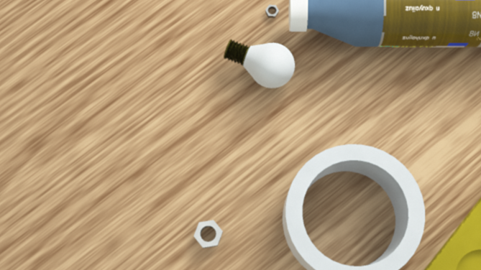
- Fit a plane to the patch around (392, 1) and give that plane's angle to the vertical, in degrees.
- 86°
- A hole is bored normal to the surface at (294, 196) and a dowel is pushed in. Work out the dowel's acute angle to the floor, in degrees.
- 90°
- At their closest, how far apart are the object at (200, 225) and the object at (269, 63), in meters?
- 0.111 m
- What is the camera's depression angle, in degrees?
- 78°
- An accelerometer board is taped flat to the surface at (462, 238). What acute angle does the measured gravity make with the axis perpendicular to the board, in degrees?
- 0°
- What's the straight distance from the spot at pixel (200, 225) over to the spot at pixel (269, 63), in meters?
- 0.134 m
